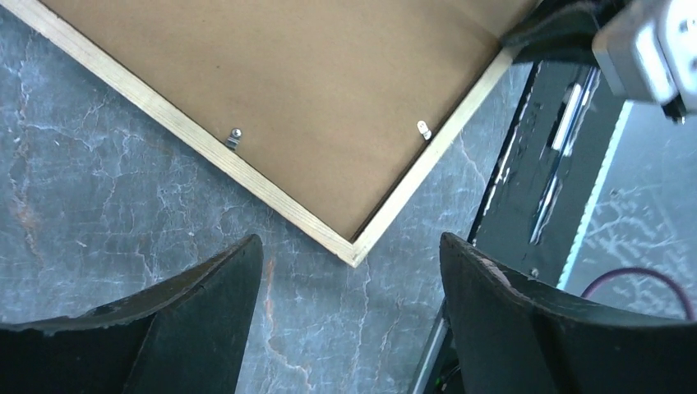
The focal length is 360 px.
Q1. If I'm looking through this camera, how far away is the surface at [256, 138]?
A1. 10.5 inches

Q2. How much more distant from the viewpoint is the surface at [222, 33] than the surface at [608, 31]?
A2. 3.4 inches

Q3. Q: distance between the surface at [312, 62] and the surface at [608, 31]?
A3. 7.4 inches

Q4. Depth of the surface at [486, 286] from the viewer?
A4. 3.8 inches

